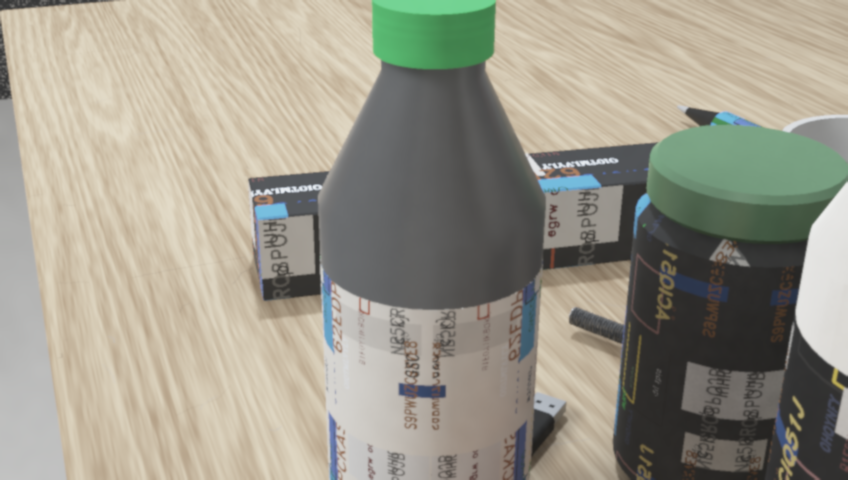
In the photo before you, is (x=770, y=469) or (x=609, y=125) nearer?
(x=770, y=469)

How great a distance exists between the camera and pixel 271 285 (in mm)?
477

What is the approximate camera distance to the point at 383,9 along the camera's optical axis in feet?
0.848

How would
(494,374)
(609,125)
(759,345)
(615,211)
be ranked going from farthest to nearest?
(609,125)
(615,211)
(759,345)
(494,374)

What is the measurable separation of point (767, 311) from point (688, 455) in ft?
0.184

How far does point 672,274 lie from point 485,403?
0.074 metres

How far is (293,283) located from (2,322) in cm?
173.4

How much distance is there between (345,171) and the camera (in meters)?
0.275

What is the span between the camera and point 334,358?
29.4 centimetres

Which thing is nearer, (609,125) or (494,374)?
(494,374)

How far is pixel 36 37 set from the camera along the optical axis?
833mm

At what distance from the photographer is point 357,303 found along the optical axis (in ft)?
0.911

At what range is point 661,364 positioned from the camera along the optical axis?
337 mm

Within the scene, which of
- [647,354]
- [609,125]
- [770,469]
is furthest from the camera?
[609,125]

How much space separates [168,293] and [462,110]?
0.258 metres

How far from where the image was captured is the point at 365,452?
297 mm

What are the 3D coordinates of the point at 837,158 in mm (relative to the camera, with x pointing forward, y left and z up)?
(328, -123, 24)

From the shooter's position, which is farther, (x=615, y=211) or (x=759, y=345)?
(x=615, y=211)

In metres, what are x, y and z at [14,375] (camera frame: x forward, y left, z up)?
(1.893, 0.700, -0.232)

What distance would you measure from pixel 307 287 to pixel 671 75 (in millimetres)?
381

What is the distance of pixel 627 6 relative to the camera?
0.924m

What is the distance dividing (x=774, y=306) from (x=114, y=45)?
620 millimetres

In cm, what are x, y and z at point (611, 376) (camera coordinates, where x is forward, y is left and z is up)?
(43.0, -7.3, -5.3)
